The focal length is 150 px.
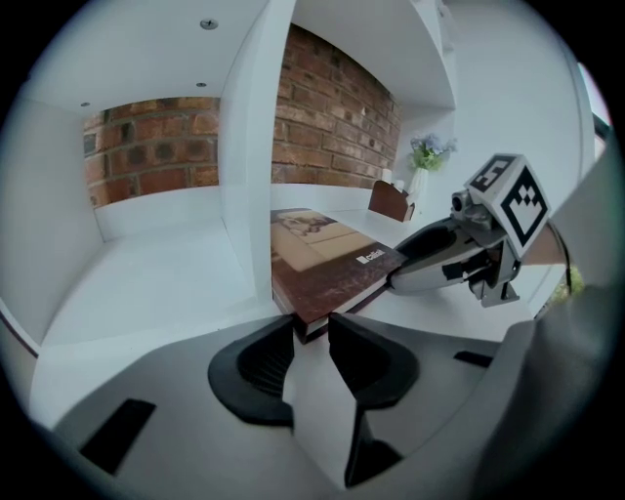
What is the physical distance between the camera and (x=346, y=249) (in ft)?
0.498

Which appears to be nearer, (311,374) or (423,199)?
(311,374)

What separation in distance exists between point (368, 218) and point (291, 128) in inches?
13.65

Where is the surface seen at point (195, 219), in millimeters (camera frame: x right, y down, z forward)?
(-223, -52, 244)

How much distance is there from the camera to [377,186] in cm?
51.6

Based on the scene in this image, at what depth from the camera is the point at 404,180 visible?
1.821ft

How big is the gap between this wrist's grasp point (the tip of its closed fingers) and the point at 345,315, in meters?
0.025

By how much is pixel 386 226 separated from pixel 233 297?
415mm

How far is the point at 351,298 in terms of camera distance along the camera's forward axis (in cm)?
11.1

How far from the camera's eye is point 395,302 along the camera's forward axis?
0.147 metres

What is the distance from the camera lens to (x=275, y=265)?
0.404ft

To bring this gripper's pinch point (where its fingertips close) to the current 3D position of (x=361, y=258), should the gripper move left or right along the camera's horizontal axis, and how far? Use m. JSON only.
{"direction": "right", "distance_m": 0.045}

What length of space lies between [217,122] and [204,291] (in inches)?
13.81

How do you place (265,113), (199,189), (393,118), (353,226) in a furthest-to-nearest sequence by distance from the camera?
(393,118)
(353,226)
(199,189)
(265,113)

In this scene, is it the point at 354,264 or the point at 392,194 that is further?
the point at 392,194

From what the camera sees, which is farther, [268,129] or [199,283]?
[199,283]

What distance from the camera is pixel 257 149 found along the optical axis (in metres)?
0.072

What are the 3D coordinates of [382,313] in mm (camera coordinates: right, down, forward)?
(73, 69, 132)

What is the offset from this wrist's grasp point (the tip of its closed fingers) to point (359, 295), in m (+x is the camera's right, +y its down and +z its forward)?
(0.034, -0.012, 0.006)

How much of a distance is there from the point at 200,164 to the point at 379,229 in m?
0.457

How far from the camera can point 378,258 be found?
0.147 metres

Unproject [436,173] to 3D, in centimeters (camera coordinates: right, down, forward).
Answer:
(50.1, -28.9, 44.3)

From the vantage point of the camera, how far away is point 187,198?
0.219 metres

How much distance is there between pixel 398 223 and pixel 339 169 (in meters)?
0.284

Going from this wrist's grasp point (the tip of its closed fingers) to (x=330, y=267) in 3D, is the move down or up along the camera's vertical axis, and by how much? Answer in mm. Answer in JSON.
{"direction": "up", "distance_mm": 34}

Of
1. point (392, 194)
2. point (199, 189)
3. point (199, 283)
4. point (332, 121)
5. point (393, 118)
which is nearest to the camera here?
point (199, 283)

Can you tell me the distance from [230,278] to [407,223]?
0.566m
